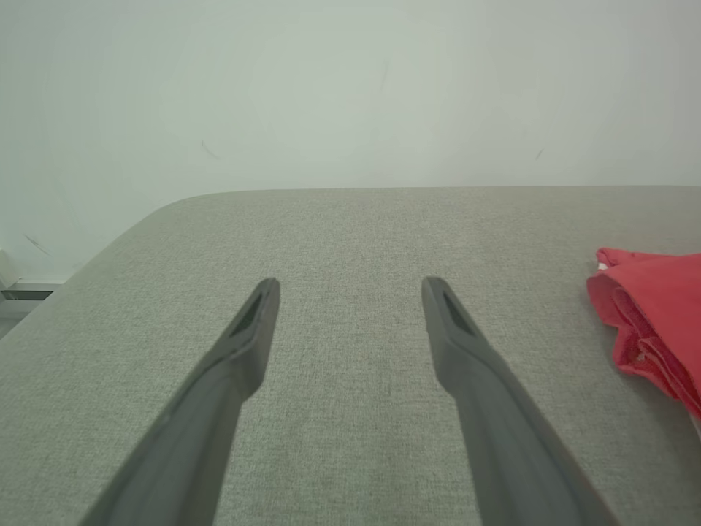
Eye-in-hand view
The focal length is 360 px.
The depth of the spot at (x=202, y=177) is 691 millimeters.
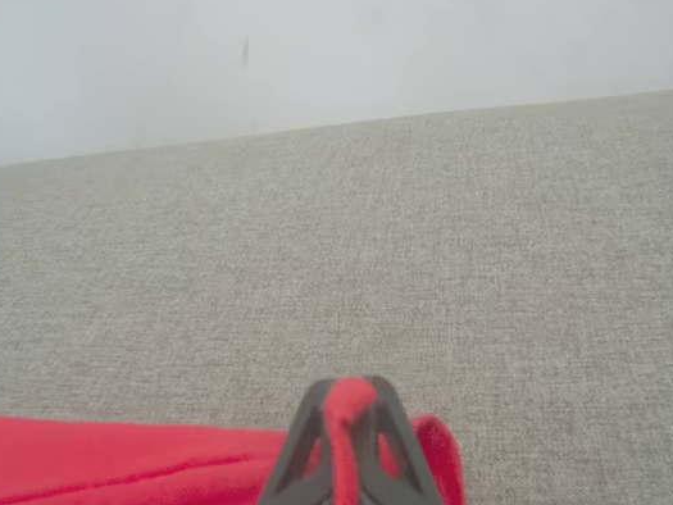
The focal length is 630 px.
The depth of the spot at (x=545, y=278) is 202 millimeters.
